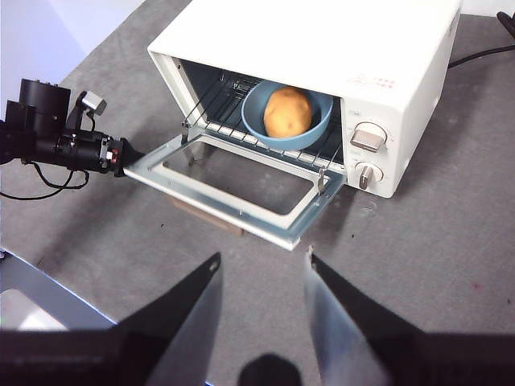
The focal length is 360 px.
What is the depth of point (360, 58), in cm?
40.5
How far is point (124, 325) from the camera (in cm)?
8.1
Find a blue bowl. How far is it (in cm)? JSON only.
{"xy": [315, 133], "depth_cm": 45.5}
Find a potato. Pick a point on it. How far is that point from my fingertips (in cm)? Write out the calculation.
Where the fingertips would meet: at (263, 261), depth ≈ 13.4 cm
Potato: at (288, 112), depth ≈ 46.9 cm
Ahead = object depth − fingertip depth = 46.9 − 13.4 = 33.5 cm
Right of the fingertips ≈ 3.2 cm
Down from the fingertips ≈ -12.9 cm
Distance = √(ahead² + right² + down²) = √(33.5² + 3.2² + (-12.9)²) = 36.0 cm
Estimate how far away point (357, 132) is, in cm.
41.1
